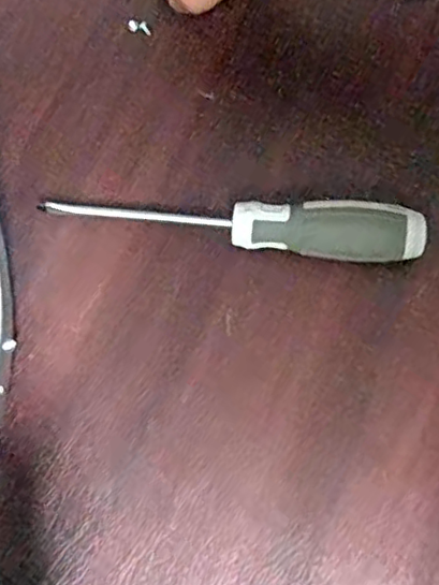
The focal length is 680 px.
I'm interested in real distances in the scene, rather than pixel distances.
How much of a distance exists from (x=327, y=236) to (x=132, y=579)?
17.2 cm

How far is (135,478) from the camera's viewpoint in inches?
12.00

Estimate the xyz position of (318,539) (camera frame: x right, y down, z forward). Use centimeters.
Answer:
(4.1, 10.3, 29.8)

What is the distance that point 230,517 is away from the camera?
0.986 feet

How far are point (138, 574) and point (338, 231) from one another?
0.174 m

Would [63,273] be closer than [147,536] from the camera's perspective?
No

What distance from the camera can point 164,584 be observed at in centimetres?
29.3

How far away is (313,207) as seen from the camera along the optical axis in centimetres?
31.9

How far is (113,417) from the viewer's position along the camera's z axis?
1.028 ft

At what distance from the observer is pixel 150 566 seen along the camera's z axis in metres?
0.295

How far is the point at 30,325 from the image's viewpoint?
33.2 cm

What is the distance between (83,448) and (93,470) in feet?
0.036

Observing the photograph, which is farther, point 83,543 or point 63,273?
point 63,273

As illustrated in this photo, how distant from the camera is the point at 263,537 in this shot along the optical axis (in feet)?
0.978

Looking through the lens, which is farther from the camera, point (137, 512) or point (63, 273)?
point (63, 273)

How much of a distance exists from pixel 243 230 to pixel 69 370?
106 mm

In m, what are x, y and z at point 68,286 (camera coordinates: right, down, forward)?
(-0.076, -0.003, 0.337)

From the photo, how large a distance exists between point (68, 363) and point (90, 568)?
0.089 metres

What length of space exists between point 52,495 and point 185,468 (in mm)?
59

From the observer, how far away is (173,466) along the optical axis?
0.307 m

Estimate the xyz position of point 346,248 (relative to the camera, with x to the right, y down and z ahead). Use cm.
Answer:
(5.9, -2.1, 32.1)
